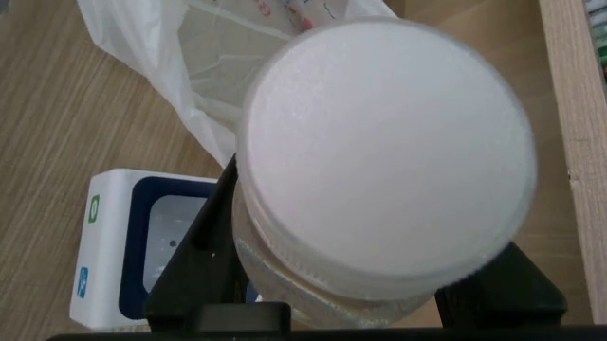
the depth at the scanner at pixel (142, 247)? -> 19 cm
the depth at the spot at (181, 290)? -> 7 cm
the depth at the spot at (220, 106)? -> 31 cm
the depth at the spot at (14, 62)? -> 21 cm
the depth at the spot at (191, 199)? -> 21 cm
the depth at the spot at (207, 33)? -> 32 cm
